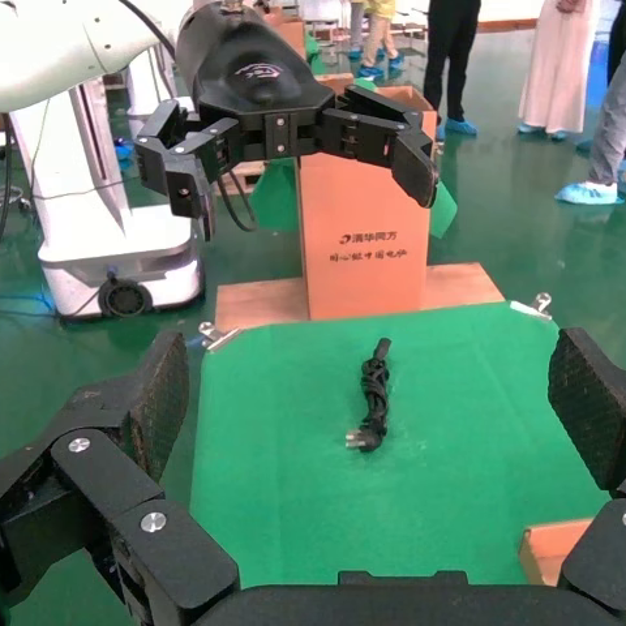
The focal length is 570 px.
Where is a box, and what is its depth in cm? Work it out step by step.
Pixel: (365, 222)
Endpoints: (302, 238), (428, 229)
Size in the image = sqrt((428 - 302)^2 + (238 - 229)^2) = 126 px
Actual size ≈ 37.4 cm
Depth = focal length * actual size / size in the image = 570 * 37.4 / 126 = 169.2 cm
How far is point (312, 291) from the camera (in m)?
1.770
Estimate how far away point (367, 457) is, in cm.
74.4
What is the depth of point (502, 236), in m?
2.553
